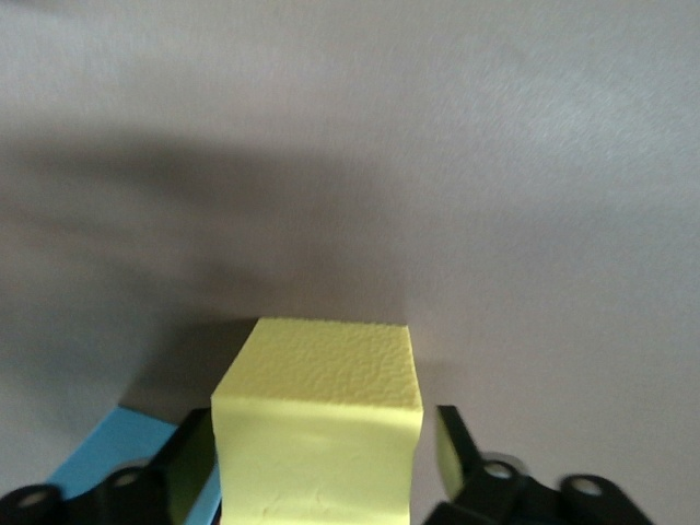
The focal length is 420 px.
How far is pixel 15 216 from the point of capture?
6.56 inches

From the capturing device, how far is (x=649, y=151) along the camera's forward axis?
15.3 centimetres

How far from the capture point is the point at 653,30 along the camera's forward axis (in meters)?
0.143

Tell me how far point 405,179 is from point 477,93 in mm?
39

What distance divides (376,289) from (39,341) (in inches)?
5.77

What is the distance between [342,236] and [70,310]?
119mm

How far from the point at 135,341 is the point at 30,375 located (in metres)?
0.053

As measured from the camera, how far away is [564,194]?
0.157 meters

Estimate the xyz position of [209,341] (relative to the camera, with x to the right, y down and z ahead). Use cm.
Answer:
(-6.0, 3.3, 17.7)

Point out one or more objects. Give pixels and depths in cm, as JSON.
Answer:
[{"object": "light blue block", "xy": [132, 448], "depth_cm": 17.0}, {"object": "yellow block", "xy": [318, 439], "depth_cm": 11.9}]

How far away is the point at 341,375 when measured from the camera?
0.133m

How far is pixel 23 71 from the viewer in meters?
0.153

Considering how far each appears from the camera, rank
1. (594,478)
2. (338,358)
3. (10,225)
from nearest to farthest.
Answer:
(594,478) < (338,358) < (10,225)

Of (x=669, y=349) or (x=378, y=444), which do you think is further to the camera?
(x=669, y=349)

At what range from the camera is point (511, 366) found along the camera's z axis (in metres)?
0.176

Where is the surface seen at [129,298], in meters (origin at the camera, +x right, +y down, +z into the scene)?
(-0.092, 0.014, 0.174)

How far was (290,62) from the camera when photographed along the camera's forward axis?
14.9 centimetres

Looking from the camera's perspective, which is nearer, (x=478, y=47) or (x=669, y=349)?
(x=478, y=47)
